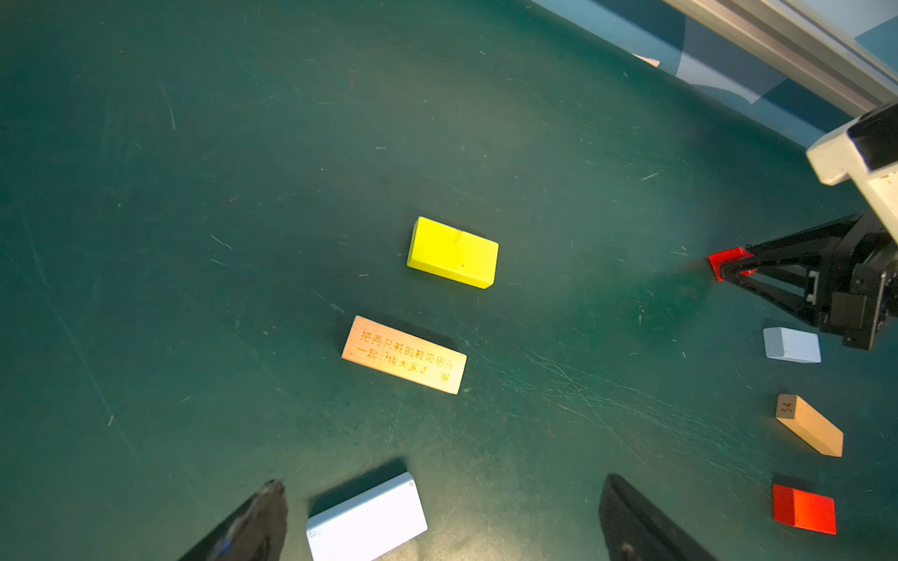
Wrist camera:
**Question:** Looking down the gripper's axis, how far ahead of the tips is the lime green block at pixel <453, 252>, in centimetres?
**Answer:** Around 13.2 cm forward.

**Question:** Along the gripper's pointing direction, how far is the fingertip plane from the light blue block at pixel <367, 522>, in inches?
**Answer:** About 1.4 in.

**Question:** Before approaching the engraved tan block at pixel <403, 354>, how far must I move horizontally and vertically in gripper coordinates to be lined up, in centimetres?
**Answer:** Go 2.5 cm left and 2.9 cm down.

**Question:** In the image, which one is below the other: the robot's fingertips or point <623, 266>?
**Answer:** In the image, the robot's fingertips are below point <623, 266>.

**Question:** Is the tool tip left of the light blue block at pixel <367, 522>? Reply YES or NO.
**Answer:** NO

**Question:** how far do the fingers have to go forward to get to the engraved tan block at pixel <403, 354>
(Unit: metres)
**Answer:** Close to 0.090 m.

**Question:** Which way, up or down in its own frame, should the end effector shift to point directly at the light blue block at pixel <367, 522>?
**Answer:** Move the gripper down.

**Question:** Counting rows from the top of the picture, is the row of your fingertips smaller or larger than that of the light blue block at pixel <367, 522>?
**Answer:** The row number is smaller for the fingertips.

